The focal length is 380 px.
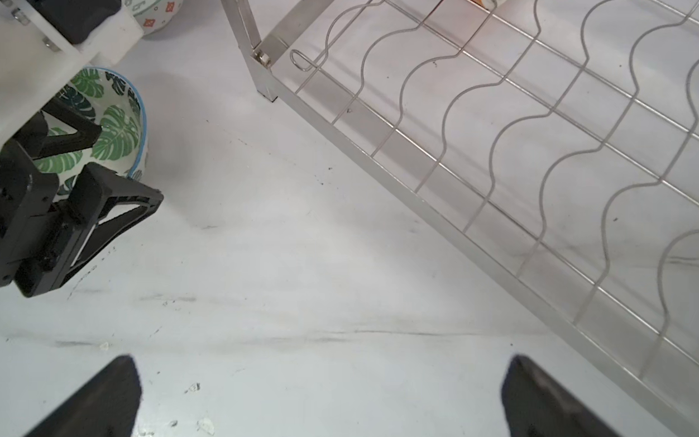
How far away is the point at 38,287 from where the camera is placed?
0.188m

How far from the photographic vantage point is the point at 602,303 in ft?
0.922

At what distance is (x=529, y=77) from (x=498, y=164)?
0.257ft

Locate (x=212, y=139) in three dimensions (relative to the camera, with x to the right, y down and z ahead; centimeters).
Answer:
(-12.1, -6.6, 31.3)

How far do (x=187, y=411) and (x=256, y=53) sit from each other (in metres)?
0.241

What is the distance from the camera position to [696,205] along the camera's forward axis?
291 mm

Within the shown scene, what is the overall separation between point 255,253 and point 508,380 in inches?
8.67

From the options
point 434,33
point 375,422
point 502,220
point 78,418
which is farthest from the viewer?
point 434,33

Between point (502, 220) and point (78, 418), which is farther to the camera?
point (502, 220)

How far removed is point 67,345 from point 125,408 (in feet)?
0.825

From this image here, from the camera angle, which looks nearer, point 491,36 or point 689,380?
point 689,380

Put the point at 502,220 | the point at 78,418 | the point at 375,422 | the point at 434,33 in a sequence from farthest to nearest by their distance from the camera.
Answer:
the point at 434,33 > the point at 502,220 > the point at 375,422 > the point at 78,418

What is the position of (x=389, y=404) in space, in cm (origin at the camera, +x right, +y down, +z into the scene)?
(2.5, 11.3, 27.1)

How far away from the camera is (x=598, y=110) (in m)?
0.306

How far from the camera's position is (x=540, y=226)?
0.292 metres

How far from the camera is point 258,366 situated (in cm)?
27.6

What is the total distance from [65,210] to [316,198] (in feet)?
0.554

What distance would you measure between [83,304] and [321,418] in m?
0.197

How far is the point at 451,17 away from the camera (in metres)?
0.329

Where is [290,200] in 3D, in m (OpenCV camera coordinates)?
(-0.049, -0.015, 0.301)

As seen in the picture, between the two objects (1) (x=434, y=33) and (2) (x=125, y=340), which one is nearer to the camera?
(2) (x=125, y=340)

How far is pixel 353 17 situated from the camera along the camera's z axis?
1.101ft

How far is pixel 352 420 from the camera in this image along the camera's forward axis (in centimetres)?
26.9
